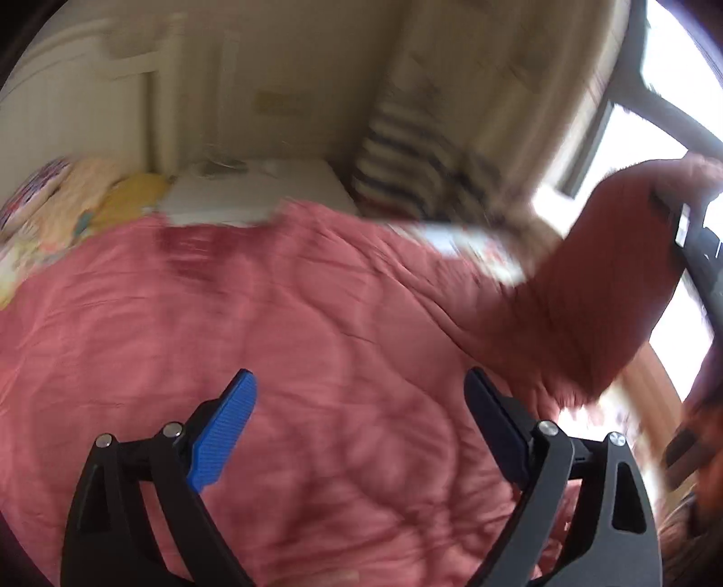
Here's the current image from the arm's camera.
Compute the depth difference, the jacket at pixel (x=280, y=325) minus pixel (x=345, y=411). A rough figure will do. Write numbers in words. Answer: three centimetres
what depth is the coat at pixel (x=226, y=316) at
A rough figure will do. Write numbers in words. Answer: seventeen centimetres
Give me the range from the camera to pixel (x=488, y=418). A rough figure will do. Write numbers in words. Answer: eight centimetres
